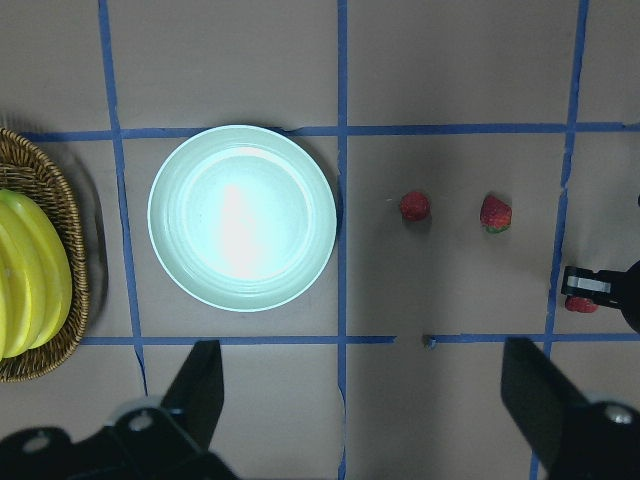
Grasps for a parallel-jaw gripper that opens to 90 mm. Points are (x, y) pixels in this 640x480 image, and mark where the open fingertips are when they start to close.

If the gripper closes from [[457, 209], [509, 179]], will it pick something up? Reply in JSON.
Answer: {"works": false, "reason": "misses"}

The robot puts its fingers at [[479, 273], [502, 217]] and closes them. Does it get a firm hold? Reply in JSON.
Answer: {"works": false, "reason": "finger_hits_object"}

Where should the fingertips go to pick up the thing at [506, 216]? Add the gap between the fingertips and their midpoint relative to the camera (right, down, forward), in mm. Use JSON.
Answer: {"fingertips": [[470, 211], [514, 215]], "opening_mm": 47, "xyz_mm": [175, -26, 497]}

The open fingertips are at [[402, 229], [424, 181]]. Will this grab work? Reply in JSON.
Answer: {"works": true}

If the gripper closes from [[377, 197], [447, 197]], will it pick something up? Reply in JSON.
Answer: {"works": true}

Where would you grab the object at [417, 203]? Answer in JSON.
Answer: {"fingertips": [[395, 222], [429, 186]]}

